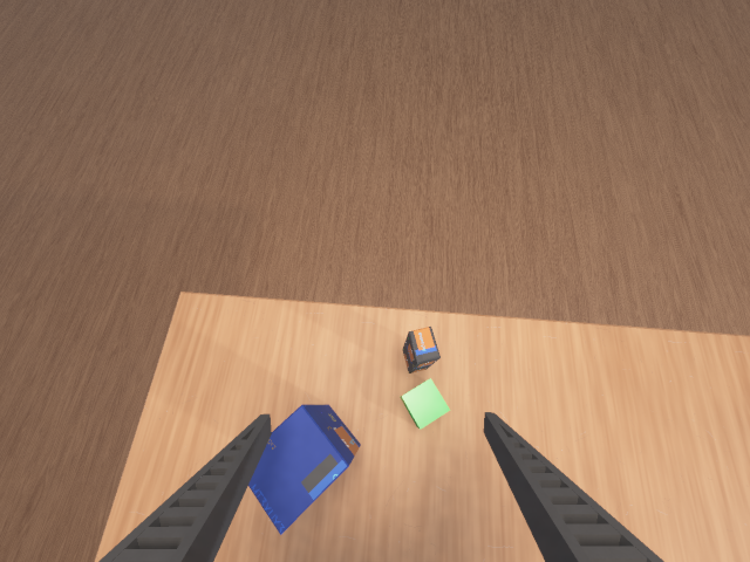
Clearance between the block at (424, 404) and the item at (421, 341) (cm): 1
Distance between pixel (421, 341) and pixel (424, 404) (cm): 7
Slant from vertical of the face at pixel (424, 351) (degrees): 90
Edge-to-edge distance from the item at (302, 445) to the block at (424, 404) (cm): 5
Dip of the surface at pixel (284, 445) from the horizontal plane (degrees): 0
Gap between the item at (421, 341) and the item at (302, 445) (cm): 7
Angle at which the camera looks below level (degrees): 69
